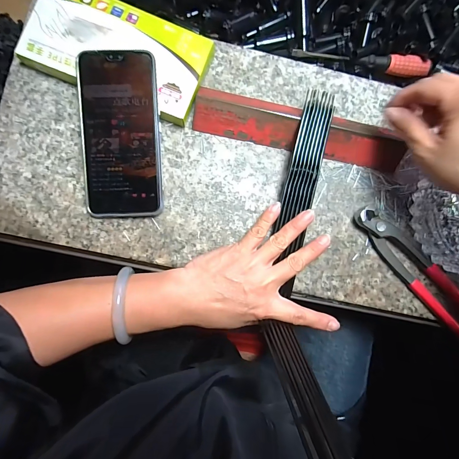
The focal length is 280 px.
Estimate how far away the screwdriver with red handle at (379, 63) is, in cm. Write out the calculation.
Edge pixels: (292, 56), (432, 63)
Actual span across the line of sight ≈ 16.3 cm
Apparent span = sqrt((432 - 292)^2 + (63 - 56)^2) = 140 px
Depth = focal length * actual span / apparent span = 280 * 16.3 / 140 = 32.6 cm
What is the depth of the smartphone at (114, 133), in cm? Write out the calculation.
Edge pixels: (115, 50), (125, 217)
Actual span across the line of sight ≈ 16.5 cm
Apparent span = sqrt((125 - 115)^2 + (217 - 50)^2) = 167 px
Depth = focal length * actual span / apparent span = 280 * 16.5 / 167 = 27.7 cm
